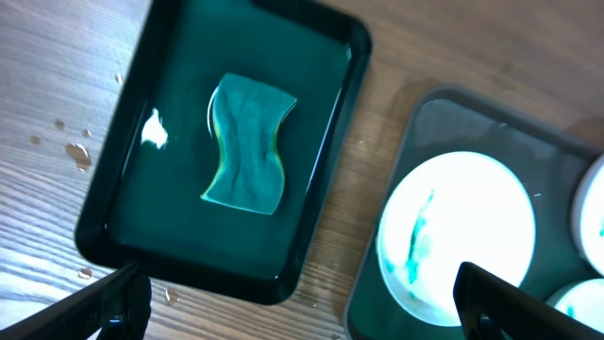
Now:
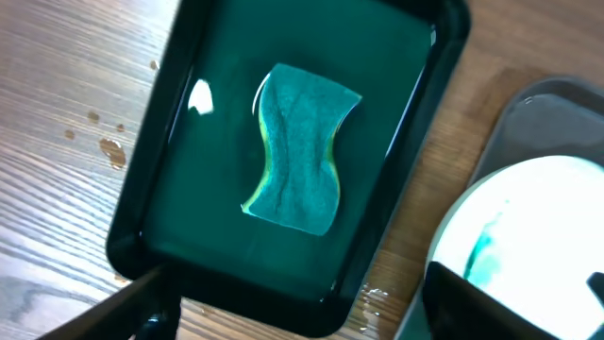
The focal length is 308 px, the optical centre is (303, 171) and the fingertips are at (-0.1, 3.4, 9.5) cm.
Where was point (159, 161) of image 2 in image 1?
[123, 161]
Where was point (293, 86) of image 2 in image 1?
[240, 91]
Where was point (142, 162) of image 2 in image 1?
[110, 160]
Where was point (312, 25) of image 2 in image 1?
[254, 44]
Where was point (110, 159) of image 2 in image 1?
[76, 161]
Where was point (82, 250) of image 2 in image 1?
[45, 251]
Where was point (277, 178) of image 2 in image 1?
[231, 166]
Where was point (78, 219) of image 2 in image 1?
[41, 220]
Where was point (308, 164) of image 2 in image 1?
[255, 154]
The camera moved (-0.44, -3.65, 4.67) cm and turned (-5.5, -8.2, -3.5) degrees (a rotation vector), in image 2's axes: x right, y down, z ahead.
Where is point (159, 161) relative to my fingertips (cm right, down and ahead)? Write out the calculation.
In image 1: (123, 161)
Lens distortion: small
With the camera's turn undone = (123, 161) rotated by (5.5, 8.2, 3.5) degrees = (178, 124)
Shift in y = 124 - 161 = -37 px
Pixels from centre = 124 - 171 = -47 px
Depth = (focal length · move down - pixels from centre · move ahead) / shift = (308 · (-3.65) - (-47) · 4.67) / (-37) = (-1124.2 - (-219.49)) / (-37) = -904.71 / (-37) = 24.5 cm
Right of the camera = (x - centre x) · depth / focal length = (159 - 303) · 24.5 / 308 = -11.5 cm
Down from the camera = (y - centre y) · depth / focal length = (161 - 171) · 24.5 / 308 = -0.8 cm
Offset = (right, down, depth) - fingertips = (-11.5, -0.8, 24.5) - (-0.1, 3.4, 9.5) = (-11.4, -4.2, 15.0) cm
If I closed now, would that point be between the fingertips? no
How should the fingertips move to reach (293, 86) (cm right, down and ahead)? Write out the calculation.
In image 1: (240, 91)
Lens distortion: small
With the camera's turn undone = (240, 91) rotated by (5.5, 8.2, 3.5) degrees = (290, 58)
Shift in y = 58 - 86 = -28 px
Pixels from centre = 58 - 171 = -113 px
Depth = (focal length · move down - pixels from centre · move ahead) / shift = (308 · (-3.65) - (-113) · 4.67) / (-28) = (-1124.2 - (-527.71)) / (-28) = -596.49 / (-28) = 21.3 cm
Right of the camera = (x - centre x) · depth / focal length = (293 - 303) · 21.3 / 308 = -0.7 cm
Down from the camera = (y - centre y) · depth / focal length = (86 - 171) · 21.3 / 308 = -5.9 cm
Offset = (right, down, depth) - fingertips = (-0.7, -5.9, 21.3) - (-0.1, 3.4, 9.5) = (-0.6, -9.3, 11.8) cm
If I closed now, would that point be between the fingertips? no
